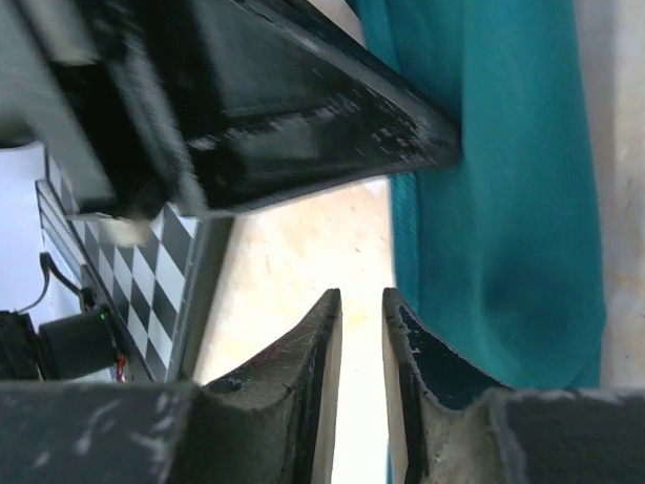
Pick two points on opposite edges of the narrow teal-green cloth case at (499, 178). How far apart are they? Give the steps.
Real span ≈ 6.5 cm
Edges: (392, 192), (592, 167)
Span in pixels = sqrt((592 - 392)^2 + (192 - 167)^2) = 202 px
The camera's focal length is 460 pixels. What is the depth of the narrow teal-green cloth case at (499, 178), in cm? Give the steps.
Depth = focal length * real span / span in pixels = 460 * 6.5 / 202 = 14.8 cm
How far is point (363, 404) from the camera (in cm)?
21.8
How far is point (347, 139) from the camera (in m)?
0.131
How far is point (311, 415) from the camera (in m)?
0.080
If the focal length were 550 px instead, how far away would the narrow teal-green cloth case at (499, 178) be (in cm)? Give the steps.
Depth = focal length * real span / span in pixels = 550 * 6.5 / 202 = 17.7 cm
